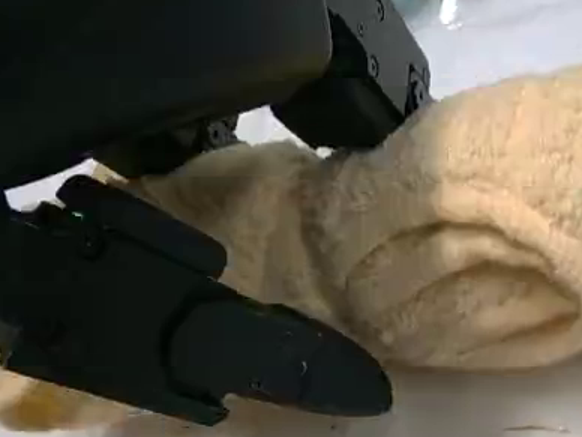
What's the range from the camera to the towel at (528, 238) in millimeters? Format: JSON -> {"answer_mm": 105}
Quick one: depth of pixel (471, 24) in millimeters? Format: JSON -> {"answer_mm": 278}
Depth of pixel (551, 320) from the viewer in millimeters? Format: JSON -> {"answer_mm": 118}
